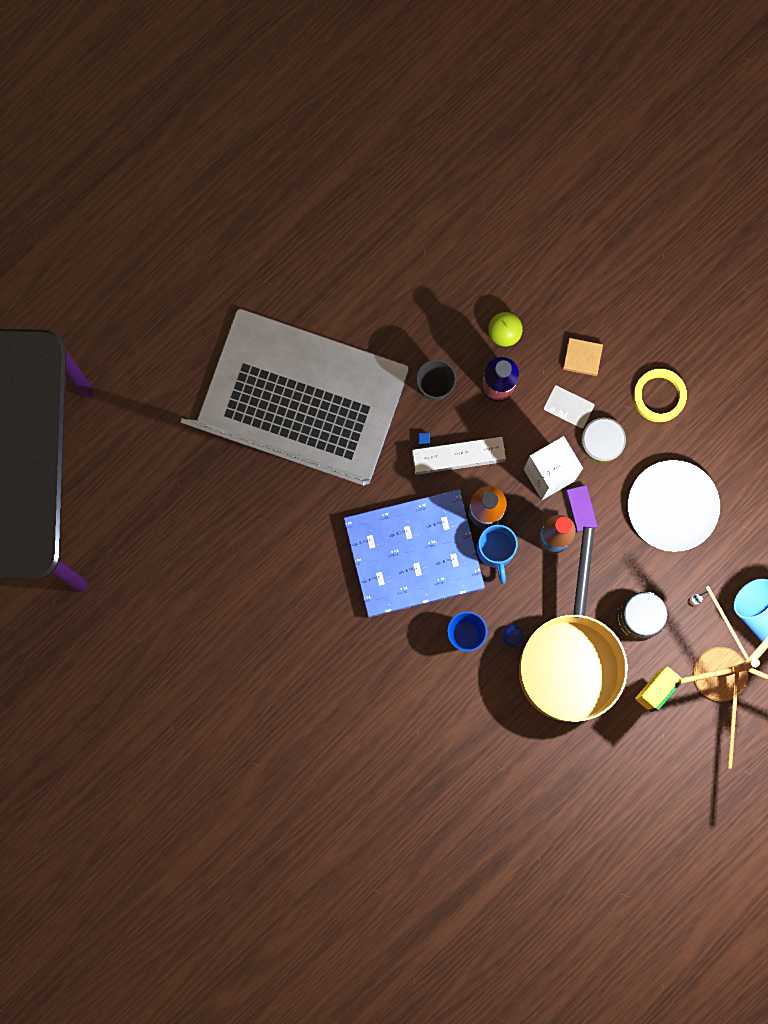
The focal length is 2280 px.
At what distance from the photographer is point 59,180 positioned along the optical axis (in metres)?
4.50

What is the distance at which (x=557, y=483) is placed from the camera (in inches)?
167.67

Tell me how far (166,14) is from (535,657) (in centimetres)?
147.2

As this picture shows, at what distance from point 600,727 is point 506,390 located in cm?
67.2

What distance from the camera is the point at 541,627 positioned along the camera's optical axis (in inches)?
168.87

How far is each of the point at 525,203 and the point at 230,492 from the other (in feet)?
2.68

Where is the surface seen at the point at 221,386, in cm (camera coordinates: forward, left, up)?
(444.5, 31.7, 24.5)

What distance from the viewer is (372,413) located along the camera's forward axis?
4441 mm

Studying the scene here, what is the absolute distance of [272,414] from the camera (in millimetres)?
4438

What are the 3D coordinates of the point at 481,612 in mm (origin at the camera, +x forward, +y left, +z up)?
(4407, -188, -194)

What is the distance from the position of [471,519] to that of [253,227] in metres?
0.72

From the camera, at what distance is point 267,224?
4.50 metres

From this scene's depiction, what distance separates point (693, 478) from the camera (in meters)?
4.42

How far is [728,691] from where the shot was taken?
437.7 cm
